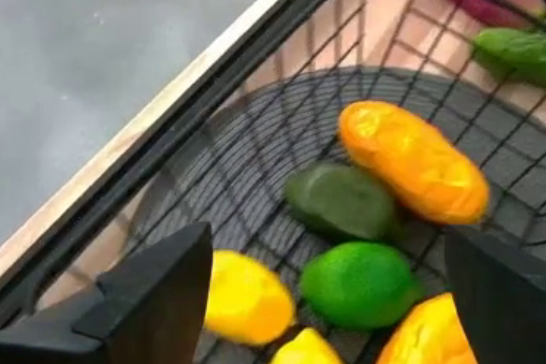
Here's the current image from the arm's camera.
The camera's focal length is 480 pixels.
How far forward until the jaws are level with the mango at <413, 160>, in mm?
186 mm
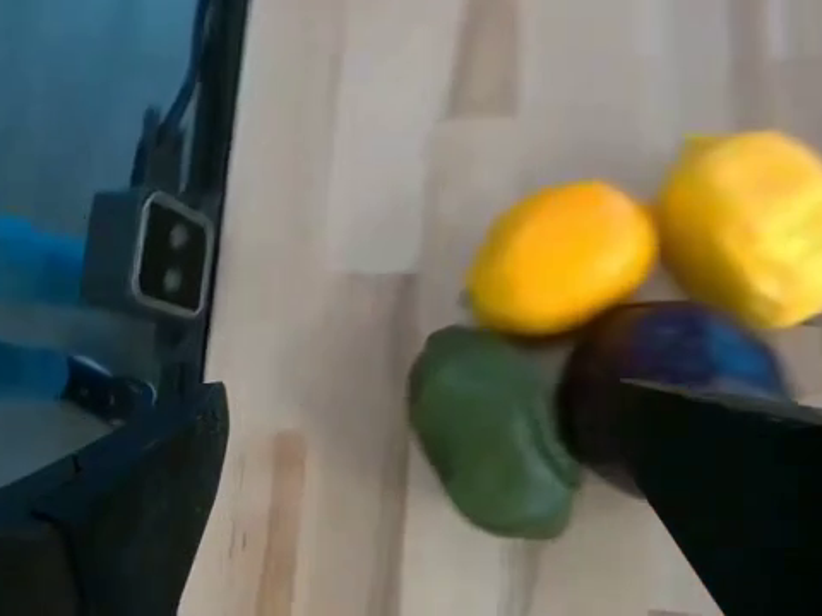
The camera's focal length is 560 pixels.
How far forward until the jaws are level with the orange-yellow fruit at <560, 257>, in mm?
76 mm
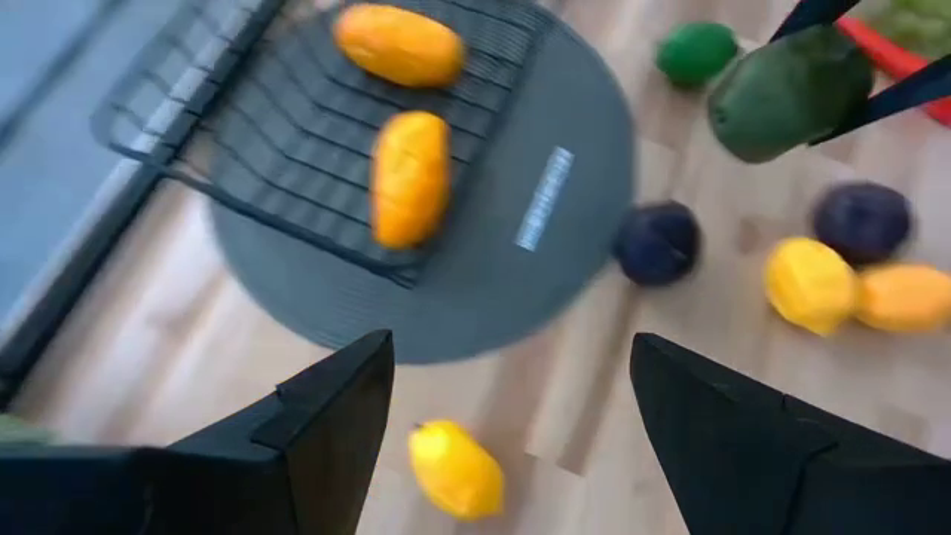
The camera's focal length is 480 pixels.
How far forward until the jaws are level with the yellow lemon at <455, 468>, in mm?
140 mm
